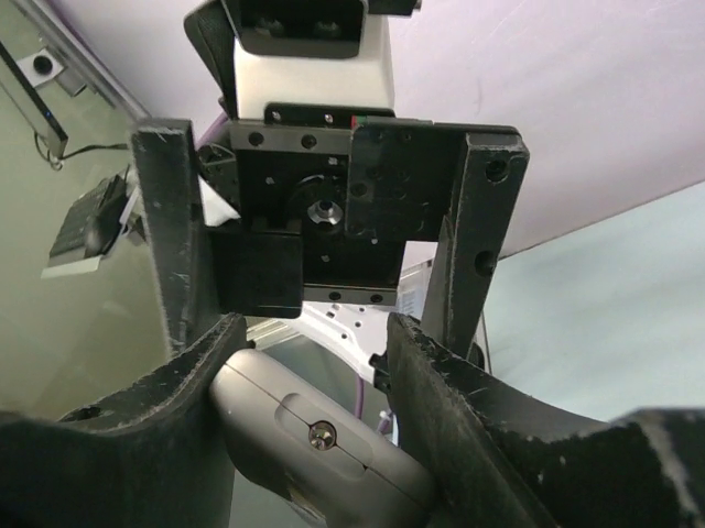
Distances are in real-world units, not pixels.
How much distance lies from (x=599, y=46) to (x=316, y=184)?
0.536m

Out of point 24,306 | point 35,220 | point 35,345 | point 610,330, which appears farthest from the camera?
point 35,345

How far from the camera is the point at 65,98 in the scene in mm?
652

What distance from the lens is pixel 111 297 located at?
131.4 cm

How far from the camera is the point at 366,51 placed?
6.56 inches

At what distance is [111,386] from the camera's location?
5.044 ft

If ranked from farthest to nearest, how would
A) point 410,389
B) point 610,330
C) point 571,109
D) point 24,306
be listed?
1. point 24,306
2. point 571,109
3. point 610,330
4. point 410,389

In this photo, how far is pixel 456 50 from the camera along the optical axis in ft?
1.941

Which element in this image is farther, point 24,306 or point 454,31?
point 24,306

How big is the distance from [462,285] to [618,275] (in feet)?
1.566

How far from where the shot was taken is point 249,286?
21.3 cm

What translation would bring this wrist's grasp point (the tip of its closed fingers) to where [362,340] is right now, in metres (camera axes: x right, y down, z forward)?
(0.020, 0.058, 0.323)

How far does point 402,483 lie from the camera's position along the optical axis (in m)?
0.080

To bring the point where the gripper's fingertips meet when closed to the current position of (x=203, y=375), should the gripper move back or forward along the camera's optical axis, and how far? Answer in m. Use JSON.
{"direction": "back", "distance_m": 0.059}

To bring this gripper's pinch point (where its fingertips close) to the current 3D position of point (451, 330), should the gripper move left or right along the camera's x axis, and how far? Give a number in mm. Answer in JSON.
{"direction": "right", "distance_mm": 46}

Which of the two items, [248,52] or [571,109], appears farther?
[571,109]

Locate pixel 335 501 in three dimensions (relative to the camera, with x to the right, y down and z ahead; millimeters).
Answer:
(-3, 39, 78)

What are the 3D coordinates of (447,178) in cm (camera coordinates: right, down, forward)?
(3.5, -3.2, 18.0)

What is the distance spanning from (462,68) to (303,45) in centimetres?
49.8

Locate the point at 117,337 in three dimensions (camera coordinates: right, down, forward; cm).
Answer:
(-73.0, 22.8, 141.9)

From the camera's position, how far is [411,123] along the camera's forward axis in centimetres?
16.8

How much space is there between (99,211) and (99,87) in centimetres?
17.7

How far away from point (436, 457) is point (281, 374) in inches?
1.24

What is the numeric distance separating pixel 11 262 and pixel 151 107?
725mm

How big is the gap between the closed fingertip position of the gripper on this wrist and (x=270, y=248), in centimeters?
6.3

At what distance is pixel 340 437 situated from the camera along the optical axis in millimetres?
83
